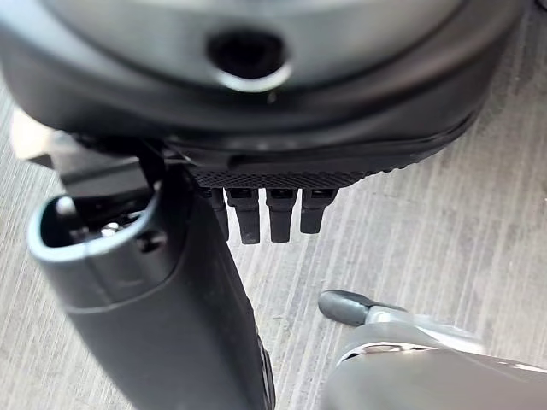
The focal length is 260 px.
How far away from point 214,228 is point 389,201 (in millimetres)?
563

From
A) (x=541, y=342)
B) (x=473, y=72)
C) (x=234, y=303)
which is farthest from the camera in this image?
(x=541, y=342)

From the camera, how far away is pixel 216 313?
0.211ft

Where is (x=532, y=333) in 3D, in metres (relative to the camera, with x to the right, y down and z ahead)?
(0.539, 0.248, 0.526)

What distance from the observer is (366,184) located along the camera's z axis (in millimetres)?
568

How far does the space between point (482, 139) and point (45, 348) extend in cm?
111.5

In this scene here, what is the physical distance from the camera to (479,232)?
0.544 meters

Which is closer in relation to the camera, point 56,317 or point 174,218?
point 174,218

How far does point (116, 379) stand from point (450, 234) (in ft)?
2.098

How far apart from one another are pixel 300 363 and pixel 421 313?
0.910ft

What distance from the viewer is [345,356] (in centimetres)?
22.8

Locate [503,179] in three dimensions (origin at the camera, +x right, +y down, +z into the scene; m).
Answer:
(0.495, -0.073, 0.549)

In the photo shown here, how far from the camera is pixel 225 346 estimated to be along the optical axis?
0.068 metres

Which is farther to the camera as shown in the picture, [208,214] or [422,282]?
[422,282]

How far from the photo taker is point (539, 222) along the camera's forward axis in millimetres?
539

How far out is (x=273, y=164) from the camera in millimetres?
68

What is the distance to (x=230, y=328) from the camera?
0.226 feet

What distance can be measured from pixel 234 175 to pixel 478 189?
653 mm

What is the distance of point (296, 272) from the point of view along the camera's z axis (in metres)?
0.570

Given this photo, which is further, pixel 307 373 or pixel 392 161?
pixel 307 373

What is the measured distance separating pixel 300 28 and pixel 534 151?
0.766 metres

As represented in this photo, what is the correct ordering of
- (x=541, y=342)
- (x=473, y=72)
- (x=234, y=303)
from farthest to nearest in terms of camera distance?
(x=541, y=342) > (x=234, y=303) > (x=473, y=72)

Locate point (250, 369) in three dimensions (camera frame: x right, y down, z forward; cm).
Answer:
(-0.7, 4.8, 7.9)
